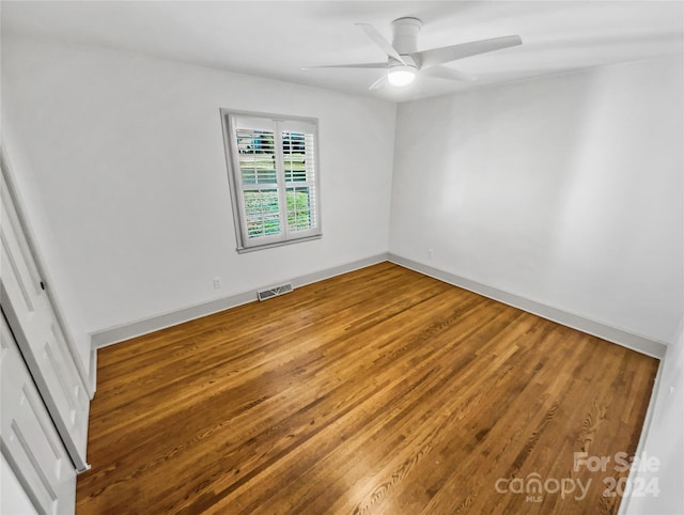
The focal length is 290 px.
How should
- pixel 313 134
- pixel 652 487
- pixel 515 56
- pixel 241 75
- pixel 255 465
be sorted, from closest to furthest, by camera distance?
pixel 652 487 → pixel 255 465 → pixel 515 56 → pixel 241 75 → pixel 313 134

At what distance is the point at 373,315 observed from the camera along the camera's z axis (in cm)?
316

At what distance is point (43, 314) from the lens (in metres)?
1.56

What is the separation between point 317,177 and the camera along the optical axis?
362 centimetres

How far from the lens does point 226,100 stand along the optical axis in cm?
276

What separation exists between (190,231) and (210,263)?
1.30 feet

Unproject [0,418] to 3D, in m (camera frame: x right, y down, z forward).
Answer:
(-1.14, 0.54, 0.97)

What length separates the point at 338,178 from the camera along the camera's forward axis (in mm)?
3854

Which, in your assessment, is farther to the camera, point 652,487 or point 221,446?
point 221,446

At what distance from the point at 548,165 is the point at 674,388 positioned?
84.5 inches

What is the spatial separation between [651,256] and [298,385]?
314 centimetres

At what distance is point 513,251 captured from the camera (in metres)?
3.35

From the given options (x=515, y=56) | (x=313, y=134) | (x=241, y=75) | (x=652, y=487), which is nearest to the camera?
(x=652, y=487)

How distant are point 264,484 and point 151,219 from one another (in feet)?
7.52

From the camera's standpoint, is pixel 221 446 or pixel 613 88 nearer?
pixel 221 446

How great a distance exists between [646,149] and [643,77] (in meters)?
0.55

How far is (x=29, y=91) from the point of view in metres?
1.96

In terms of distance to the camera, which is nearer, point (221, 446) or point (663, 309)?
point (221, 446)

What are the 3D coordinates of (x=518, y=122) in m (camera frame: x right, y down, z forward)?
(1.85, -1.42, 3.03)

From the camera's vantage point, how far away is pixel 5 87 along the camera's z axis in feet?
6.16

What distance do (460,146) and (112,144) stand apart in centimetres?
355

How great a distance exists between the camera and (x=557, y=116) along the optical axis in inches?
109

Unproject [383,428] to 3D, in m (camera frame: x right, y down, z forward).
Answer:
(0.26, 1.10, 1.85)
